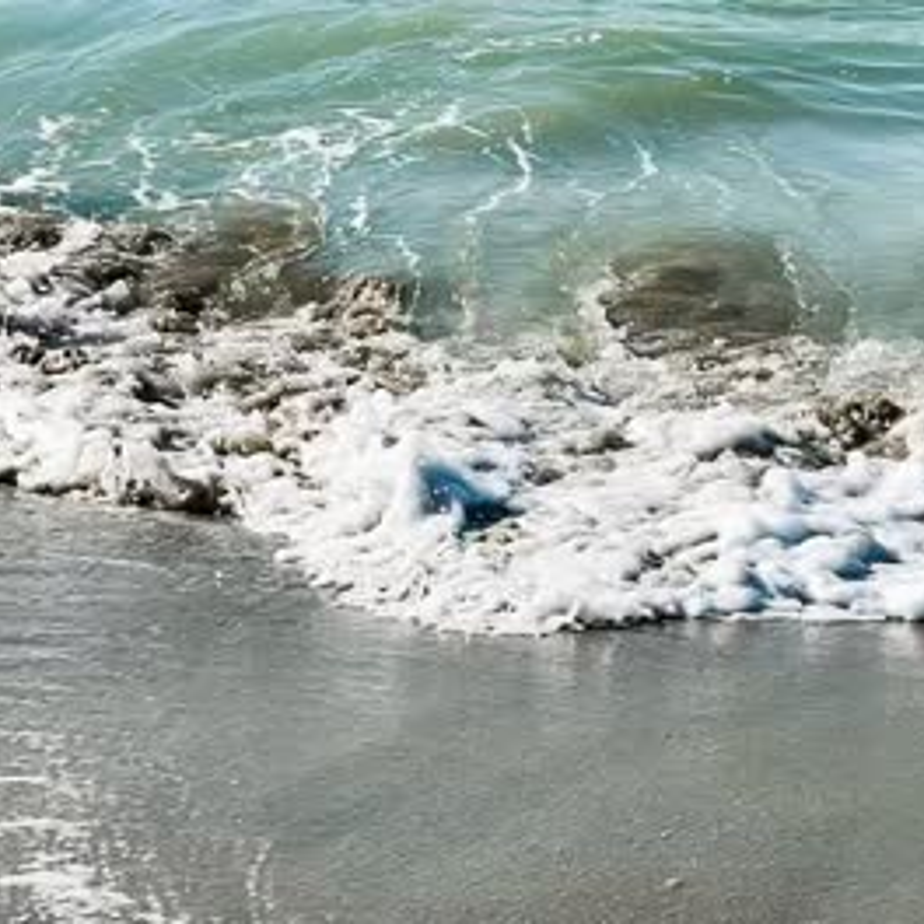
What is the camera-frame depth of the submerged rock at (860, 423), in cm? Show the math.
Opposite edges: (820, 424), (905, 410)
Real size across the line of sight ≈ 37.1 cm
Size in the image = √((905 - 820)² + (424 - 410)²) = 86 px
Focal length ≈ 1910 px
Distance from the camera = focal length · real size / size in the image = 1910 · 37.1 / 86 = 824.0 cm
